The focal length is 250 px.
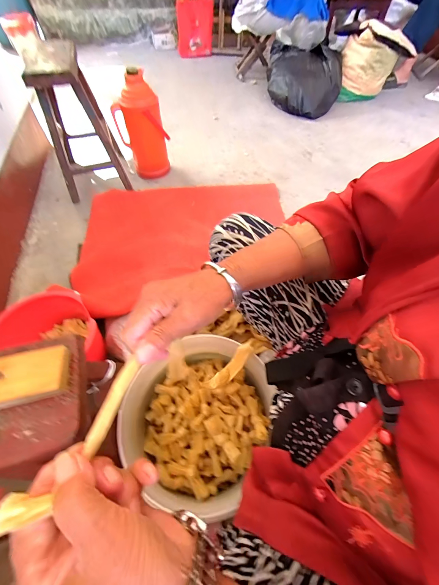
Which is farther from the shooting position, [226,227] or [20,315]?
[20,315]

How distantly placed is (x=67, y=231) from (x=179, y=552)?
1114 millimetres

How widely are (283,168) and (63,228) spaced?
107.4 centimetres

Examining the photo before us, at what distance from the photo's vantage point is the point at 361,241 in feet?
0.91

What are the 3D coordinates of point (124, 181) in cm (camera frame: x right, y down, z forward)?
(-41.5, -48.5, 109.6)

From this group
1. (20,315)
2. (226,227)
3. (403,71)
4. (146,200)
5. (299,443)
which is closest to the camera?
(299,443)

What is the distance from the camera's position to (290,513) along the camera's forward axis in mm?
259

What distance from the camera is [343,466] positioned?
0.713 feet

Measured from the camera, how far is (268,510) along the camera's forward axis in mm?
272

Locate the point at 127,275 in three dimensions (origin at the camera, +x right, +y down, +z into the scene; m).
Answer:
(-0.286, -0.052, 0.772)

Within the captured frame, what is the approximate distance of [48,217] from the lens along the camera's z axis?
1024mm

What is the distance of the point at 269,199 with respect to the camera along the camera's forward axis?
1135mm

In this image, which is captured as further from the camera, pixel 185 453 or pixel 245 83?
pixel 245 83

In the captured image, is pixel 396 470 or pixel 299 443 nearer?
pixel 396 470

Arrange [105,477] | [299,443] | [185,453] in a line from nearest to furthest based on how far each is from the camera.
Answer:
[105,477] < [299,443] < [185,453]

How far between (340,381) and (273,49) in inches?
92.09

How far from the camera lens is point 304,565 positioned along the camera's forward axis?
0.23m

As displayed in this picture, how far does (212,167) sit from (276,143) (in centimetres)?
43.9

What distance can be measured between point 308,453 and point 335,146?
5.476ft

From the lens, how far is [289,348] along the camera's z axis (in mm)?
390

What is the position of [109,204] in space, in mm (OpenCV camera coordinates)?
(-438, -350, 996)

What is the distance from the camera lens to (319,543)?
23.7cm

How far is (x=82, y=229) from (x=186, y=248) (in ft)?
1.73
